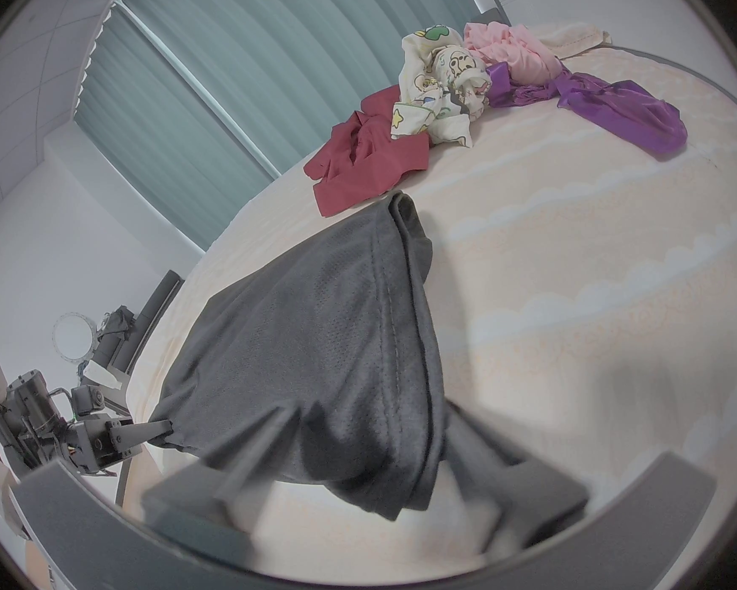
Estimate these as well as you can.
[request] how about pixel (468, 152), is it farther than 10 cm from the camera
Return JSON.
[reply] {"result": true}
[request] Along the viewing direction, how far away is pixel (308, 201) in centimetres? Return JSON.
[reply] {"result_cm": 39.9}
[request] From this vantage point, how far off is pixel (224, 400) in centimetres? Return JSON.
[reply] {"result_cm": 16.8}
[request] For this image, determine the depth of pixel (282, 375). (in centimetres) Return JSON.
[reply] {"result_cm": 14.3}
